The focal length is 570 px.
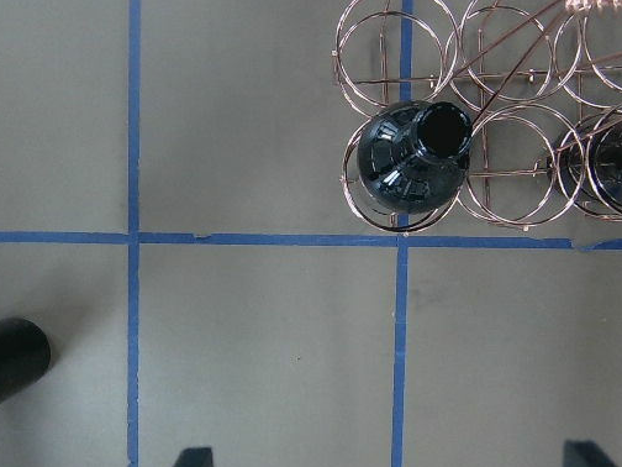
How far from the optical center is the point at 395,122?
1.109ft

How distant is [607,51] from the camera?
49.2 centimetres

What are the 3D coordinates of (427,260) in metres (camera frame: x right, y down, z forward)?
(0.105, 0.024, 0.509)

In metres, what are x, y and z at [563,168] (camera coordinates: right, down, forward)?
(0.206, -0.053, 0.455)

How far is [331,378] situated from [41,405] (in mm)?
268

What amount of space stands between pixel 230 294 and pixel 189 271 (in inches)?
1.67

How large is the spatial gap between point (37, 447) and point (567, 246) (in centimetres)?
51.9

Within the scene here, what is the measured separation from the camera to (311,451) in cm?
52.2

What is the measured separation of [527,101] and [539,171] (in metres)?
0.115

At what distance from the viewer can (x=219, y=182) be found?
1.697 feet

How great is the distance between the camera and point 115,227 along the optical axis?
0.525 m

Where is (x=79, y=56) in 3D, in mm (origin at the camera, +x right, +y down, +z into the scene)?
(-204, -157, 520)

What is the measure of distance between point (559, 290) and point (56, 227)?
45.8 centimetres

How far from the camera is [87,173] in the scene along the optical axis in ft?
1.720

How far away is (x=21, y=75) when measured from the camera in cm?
52.4

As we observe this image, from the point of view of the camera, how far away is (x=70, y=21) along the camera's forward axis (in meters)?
0.519

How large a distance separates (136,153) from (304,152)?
0.150 m

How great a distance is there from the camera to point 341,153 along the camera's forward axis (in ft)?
1.671
